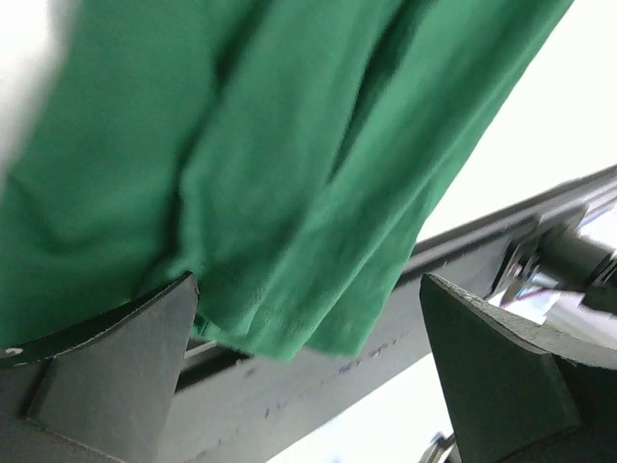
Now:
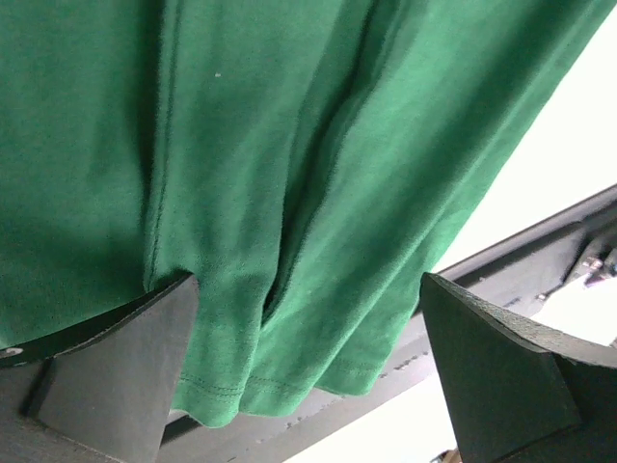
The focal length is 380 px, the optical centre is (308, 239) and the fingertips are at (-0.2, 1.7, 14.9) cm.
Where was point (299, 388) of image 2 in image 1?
[307, 322]
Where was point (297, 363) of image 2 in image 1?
[309, 291]
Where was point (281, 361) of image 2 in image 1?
[293, 287]
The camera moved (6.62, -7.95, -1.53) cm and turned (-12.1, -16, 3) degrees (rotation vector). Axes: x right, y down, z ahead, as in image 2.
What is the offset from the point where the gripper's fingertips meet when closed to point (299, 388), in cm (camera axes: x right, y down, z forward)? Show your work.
Same point in image 1: (307, 322)
Lens distortion: small
Corrected for the turn = (307, 322) rotated by (12.1, 16, -3) degrees = (417, 239)
Shift in y = 239 - 388 = -149 px
Pixels from centre = 239 - 239 = 0 px
Depth = (focal length * move down - pixels from centre * move ahead) / shift = (380 * (-7.95) - 0 * (-1.53)) / (-149) = (-3021 - 0) / (-149) = -3021 / (-149) = 20.3 cm
Right of the camera = (x - centre x) * depth / focal length = (299 - 308) * 20.3 / 380 = -0.5 cm
Down from the camera = (y - centre y) * depth / focal length = (388 - 239) * 20.3 / 380 = 8.0 cm
Offset = (right, down, depth) - fingertips = (-0.5, 8.0, 20.3) - (-0.2, 1.7, 14.9) = (-0.3, 6.3, 5.4) cm
Between the fingers? no
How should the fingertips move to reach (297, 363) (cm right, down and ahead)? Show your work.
Same point in image 1: (309, 291)
Lens distortion: small
Corrected for the turn = (309, 291) rotated by (12.1, 16, -3) degrees = (419, 207)
Shift in y = 207 - 363 = -156 px
Pixels from centre = 207 - 239 = -32 px
Depth = (focal length * move down - pixels from centre * move ahead) / shift = (380 * (-7.95) - (-32) * (-1.53)) / (-156) = (-3021 - 48.96) / (-156) = -3069.96 / (-156) = 19.7 cm
Right of the camera = (x - centre x) * depth / focal length = (297 - 308) * 19.7 / 380 = -0.6 cm
Down from the camera = (y - centre y) * depth / focal length = (363 - 239) * 19.7 / 380 = 6.4 cm
Offset = (right, down, depth) - fingertips = (-0.6, 6.4, 19.7) - (-0.2, 1.7, 14.9) = (-0.4, 4.7, 4.8) cm
Between the fingers? no
